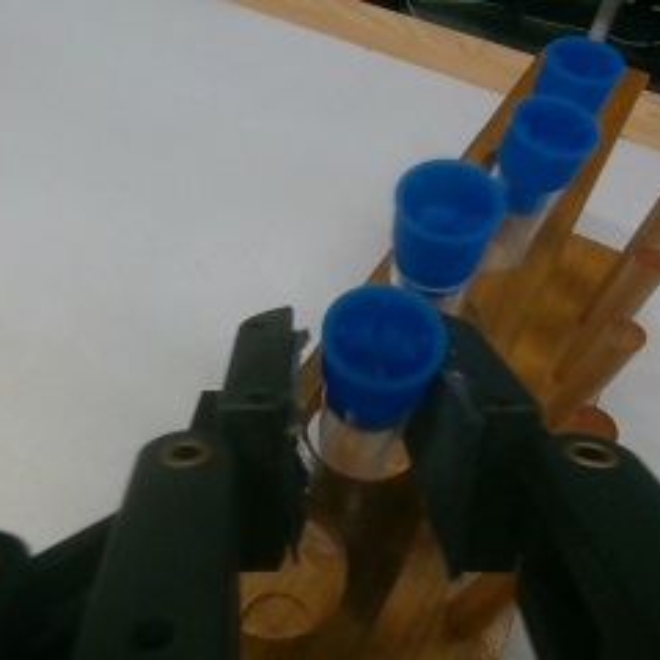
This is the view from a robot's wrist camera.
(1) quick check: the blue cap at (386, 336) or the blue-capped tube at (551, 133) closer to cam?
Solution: The blue cap.
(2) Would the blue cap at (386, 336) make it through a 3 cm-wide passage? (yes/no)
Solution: Yes.
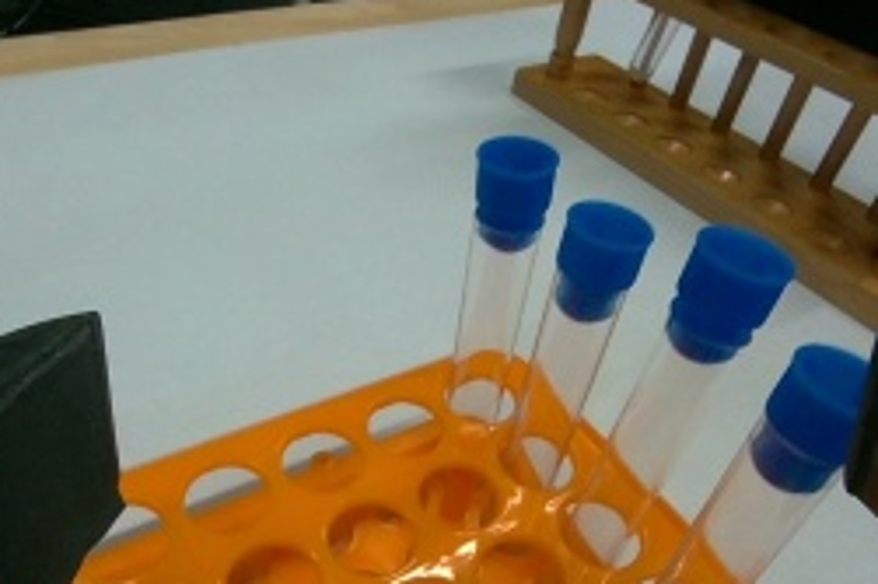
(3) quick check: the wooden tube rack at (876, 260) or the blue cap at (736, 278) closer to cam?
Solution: The blue cap.
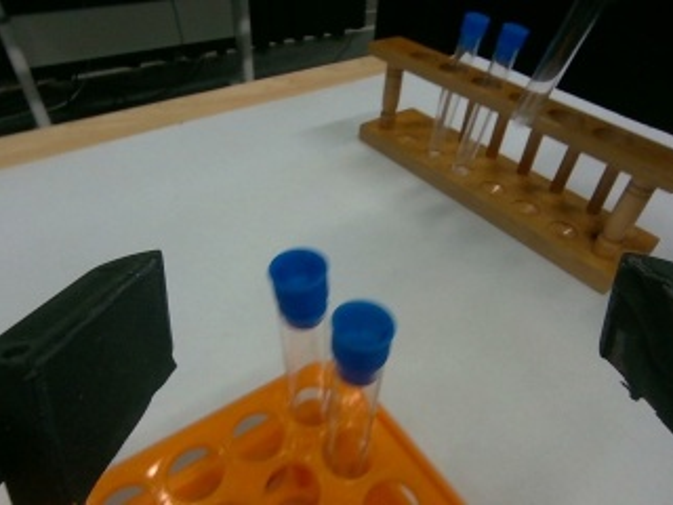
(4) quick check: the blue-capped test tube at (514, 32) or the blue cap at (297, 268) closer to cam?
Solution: The blue cap.
